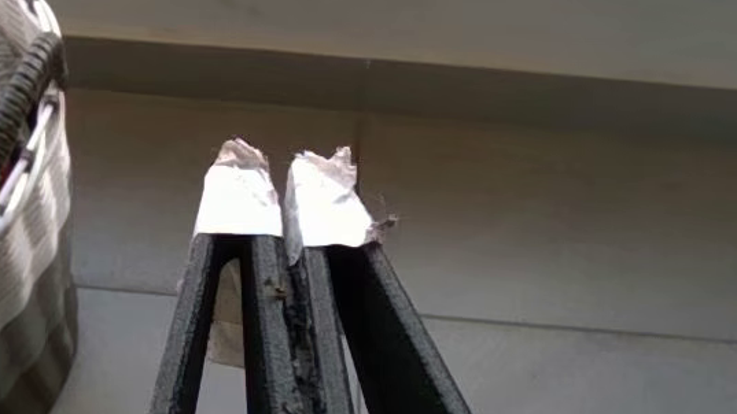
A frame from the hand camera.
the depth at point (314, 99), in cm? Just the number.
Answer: 91.7
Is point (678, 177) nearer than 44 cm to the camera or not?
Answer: no
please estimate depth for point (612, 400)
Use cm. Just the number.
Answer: 79.8
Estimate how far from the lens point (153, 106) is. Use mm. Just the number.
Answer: 896
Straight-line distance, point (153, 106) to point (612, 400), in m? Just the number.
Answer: 0.505
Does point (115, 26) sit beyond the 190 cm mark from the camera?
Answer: no
